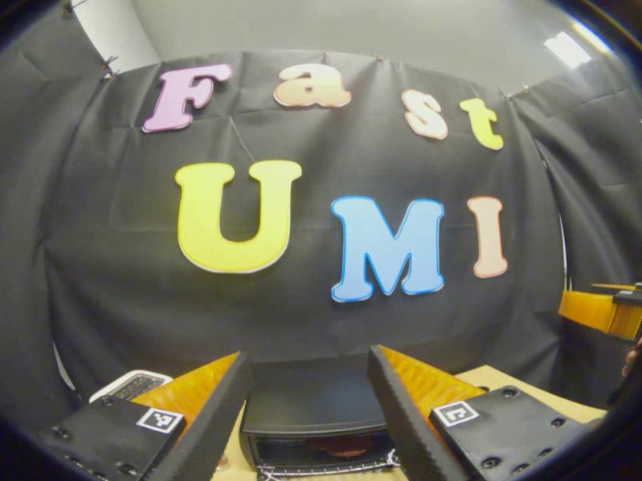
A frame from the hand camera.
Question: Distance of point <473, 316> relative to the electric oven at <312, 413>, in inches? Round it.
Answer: 26

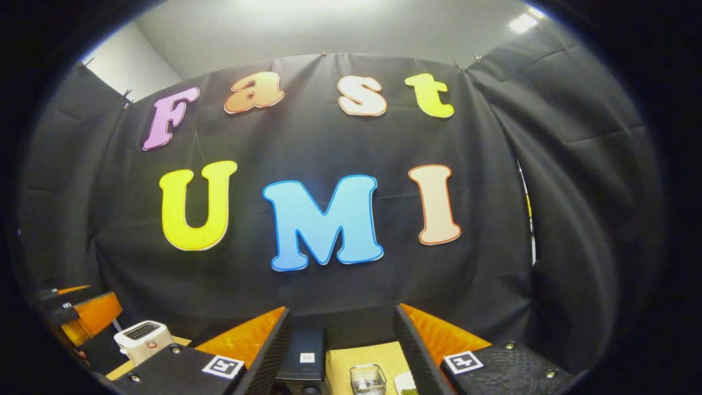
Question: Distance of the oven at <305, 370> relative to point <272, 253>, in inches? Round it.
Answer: 15

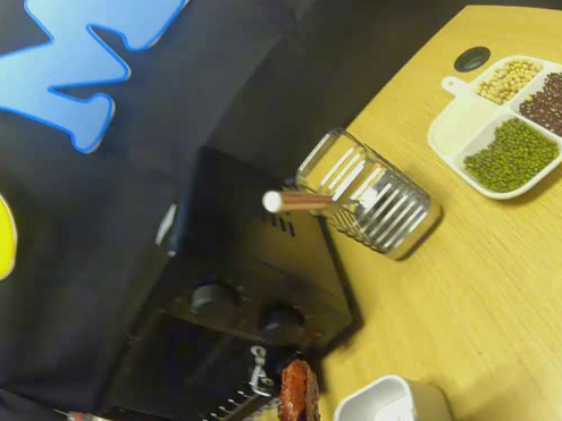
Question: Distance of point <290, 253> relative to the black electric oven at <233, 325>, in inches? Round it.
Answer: 3

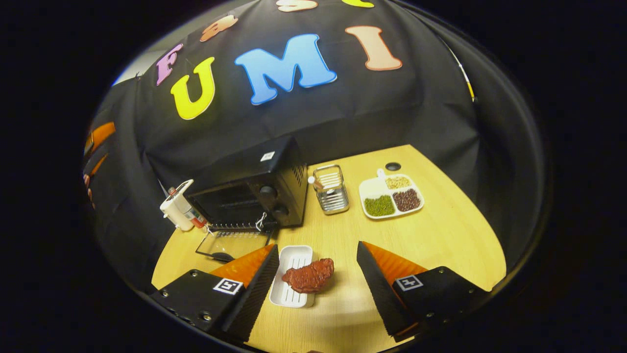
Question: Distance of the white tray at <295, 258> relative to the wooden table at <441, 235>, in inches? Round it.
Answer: 13

